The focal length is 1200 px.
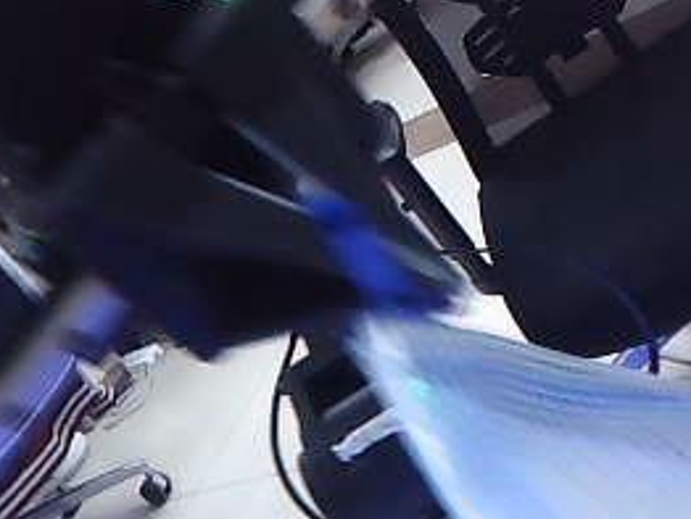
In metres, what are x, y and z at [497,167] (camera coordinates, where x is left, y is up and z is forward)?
(-0.224, 0.137, 1.770)

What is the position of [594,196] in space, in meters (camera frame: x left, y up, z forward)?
(-0.314, 0.080, 1.511)

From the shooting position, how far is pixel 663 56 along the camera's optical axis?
1.71 metres

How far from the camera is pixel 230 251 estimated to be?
0.769 ft

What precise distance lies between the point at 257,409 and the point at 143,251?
2537 mm

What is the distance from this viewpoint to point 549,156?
1686 mm

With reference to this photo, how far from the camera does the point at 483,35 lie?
67.20 inches

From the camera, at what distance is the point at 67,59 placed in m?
0.27

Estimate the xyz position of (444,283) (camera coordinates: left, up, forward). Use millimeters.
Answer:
(-18, -4, 224)

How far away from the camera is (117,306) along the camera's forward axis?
10.50 inches

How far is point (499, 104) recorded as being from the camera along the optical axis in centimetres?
179.7

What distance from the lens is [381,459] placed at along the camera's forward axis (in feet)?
1.51

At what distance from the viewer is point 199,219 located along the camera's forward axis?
0.24 m
